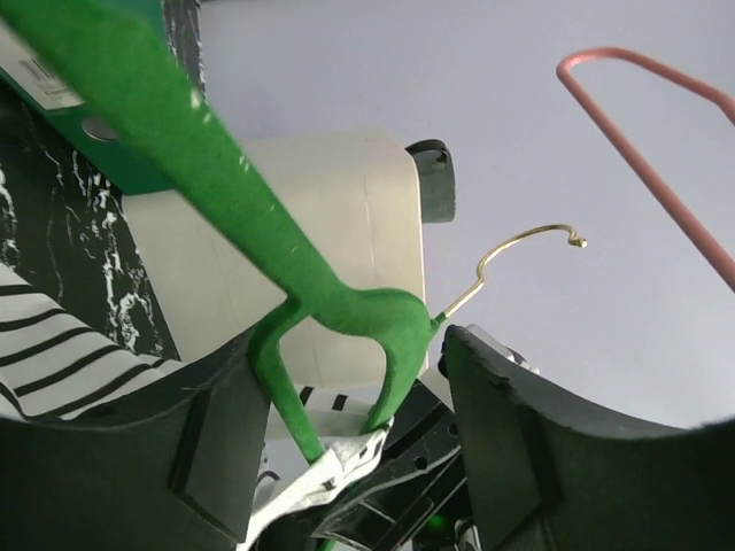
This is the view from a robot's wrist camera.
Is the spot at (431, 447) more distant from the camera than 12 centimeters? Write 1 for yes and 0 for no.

1

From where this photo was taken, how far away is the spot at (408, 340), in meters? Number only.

0.174

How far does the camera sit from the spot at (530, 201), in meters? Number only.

0.748

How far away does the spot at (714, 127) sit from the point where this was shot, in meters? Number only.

0.731

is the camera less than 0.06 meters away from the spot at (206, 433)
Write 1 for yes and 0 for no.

0

